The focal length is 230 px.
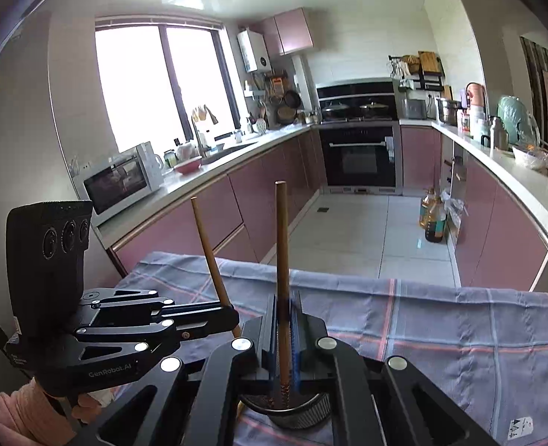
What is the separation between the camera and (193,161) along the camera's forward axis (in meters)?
1.20

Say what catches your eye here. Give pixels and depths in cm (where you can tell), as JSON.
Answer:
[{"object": "white label", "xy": [520, 427]}, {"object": "blue plaid cloth", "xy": [465, 336], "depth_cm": 18.8}, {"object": "mesh cup", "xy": [298, 414]}]

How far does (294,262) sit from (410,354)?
1.42 metres

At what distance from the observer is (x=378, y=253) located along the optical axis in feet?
4.83

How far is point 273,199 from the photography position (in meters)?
1.66

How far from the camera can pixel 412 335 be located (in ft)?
0.74

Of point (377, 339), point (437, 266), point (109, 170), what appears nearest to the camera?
point (377, 339)

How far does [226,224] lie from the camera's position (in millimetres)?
1217

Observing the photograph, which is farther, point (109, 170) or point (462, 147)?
point (462, 147)

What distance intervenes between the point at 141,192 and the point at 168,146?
83.7cm

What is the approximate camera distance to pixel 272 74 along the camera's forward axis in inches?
93.40

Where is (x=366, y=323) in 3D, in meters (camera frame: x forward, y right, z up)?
(0.264, 0.123, -0.132)

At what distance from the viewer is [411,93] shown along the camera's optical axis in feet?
6.21

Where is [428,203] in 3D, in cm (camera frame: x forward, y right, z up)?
(141.4, 115.1, 17.3)

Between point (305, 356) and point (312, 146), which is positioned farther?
point (312, 146)

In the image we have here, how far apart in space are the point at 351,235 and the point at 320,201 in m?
0.75

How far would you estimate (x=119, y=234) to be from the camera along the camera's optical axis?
0.69 meters

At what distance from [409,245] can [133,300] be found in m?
1.72
